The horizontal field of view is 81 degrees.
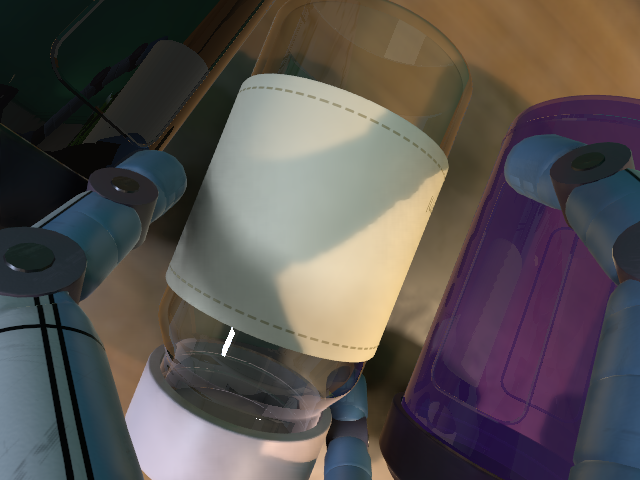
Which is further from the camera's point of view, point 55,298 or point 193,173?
point 193,173

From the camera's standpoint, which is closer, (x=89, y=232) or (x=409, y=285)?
(x=89, y=232)

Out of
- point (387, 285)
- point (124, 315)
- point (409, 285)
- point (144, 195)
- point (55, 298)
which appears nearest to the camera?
point (55, 298)

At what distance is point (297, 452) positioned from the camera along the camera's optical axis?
11.7 cm

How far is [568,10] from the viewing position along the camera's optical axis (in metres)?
0.204

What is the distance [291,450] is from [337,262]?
0.061 m

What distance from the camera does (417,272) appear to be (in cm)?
19.8

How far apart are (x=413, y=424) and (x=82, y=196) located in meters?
0.136

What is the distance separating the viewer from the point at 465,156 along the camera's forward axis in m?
0.198

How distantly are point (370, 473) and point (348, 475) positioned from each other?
0.011m

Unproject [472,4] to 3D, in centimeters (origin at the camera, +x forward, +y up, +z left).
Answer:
(19.3, 12.1, -7.8)

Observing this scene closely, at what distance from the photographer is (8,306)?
2.33 inches

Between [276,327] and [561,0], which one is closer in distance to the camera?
[276,327]

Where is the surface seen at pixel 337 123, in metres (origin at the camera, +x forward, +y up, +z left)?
(0.102, 0.032, -0.005)

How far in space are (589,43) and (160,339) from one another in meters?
0.275

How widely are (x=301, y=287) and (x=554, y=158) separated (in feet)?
0.243

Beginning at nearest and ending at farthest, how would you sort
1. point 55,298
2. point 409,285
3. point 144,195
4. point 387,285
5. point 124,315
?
1. point 55,298
2. point 144,195
3. point 387,285
4. point 124,315
5. point 409,285

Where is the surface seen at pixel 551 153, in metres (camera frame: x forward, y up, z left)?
(0.097, 0.022, -0.060)

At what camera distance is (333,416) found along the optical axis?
15.4cm

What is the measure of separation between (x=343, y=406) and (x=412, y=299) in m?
0.070

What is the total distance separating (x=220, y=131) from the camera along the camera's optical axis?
17.3cm

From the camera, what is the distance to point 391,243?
0.112 m

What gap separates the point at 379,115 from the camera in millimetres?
103
